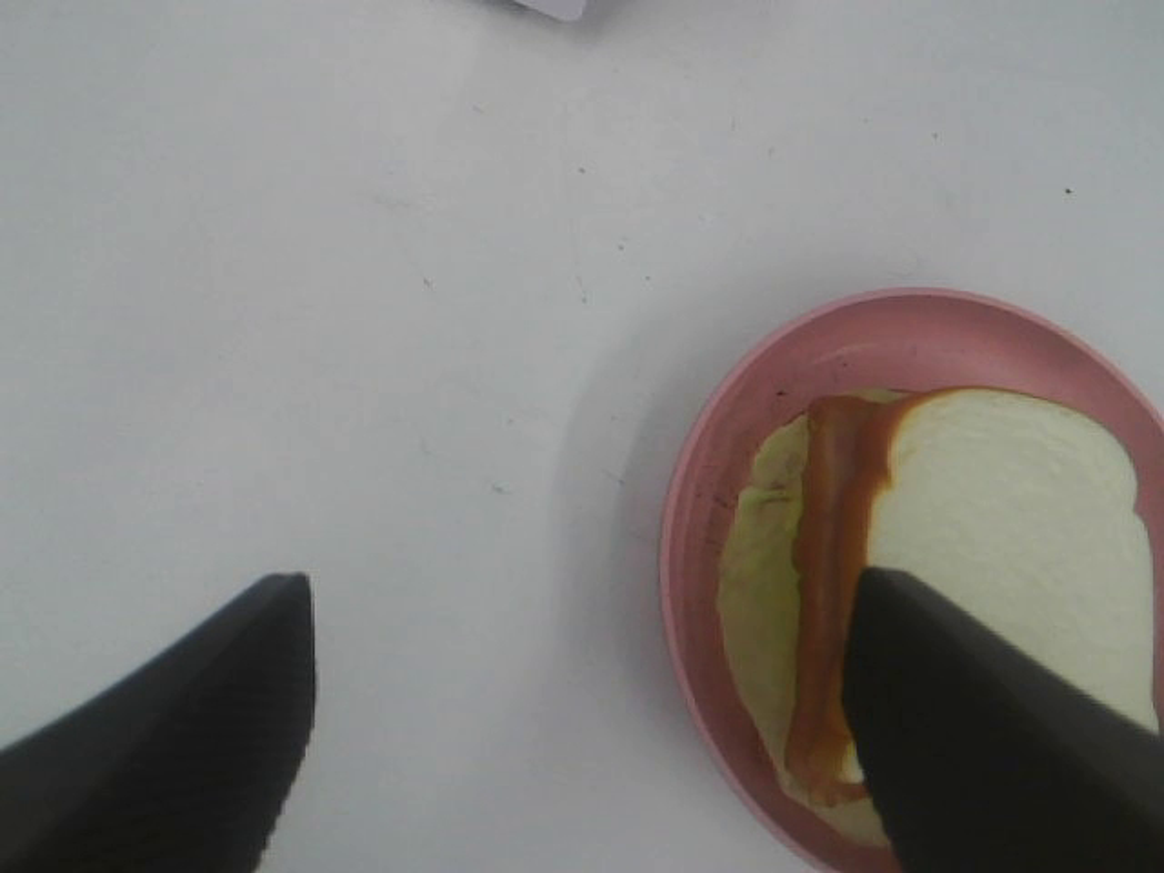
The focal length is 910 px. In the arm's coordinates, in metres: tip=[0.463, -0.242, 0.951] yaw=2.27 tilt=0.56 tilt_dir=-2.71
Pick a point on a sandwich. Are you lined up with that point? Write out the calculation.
Sandwich: pixel (1001, 510)
Spot straight below the gripper: (474, 589)
Gap right in the picture ~ 0.168 m
Gap up in the picture ~ 0.027 m
Picture right, in the arm's axes = (cos(yaw), sin(yaw)) = (cos(2.27), sin(2.27)) = (-0.644, 0.765)
Picture up, in the arm's axes = (-sin(yaw), cos(yaw)) = (-0.765, -0.644)
Move = gap right * picture right + gap up * picture up = 0.168 * (-0.644, 0.765) + 0.027 * (-0.765, -0.644) = (-0.129, 0.111) m
Target = tip + move = (0.463, -0.242) + (-0.129, 0.111) = (0.334, -0.131) m
Distance to move = sqrt((-0.129)**2 + 0.111**2) = 0.170 m
Lined up (within 0.02 m)? 0.170 >= 0.02, so no
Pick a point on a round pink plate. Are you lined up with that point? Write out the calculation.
Round pink plate: pixel (684, 528)
Spot straight below the gripper: (474, 589)
Gap right in the picture ~ 0.072 m
Gap up in the picture ~ 0.022 m
Picture right, in the arm's axes = (cos(yaw), sin(yaw)) = (cos(2.27), sin(2.27)) = (-0.644, 0.765)
Picture up, in the arm's axes = (-sin(yaw), cos(yaw)) = (-0.765, -0.644)
Move = gap right * picture right + gap up * picture up = 0.072 * (-0.644, 0.765) + 0.022 * (-0.765, -0.644) = (-0.063, 0.041) m
Target = tip + move = (0.463, -0.242) + (-0.063, 0.041) = (0.400, -0.201) m
Distance to move = sqrt((-0.063)**2 + 0.041**2) = 0.075 m
Lined up (within 0.02 m)? 0.075 >= 0.02, so no
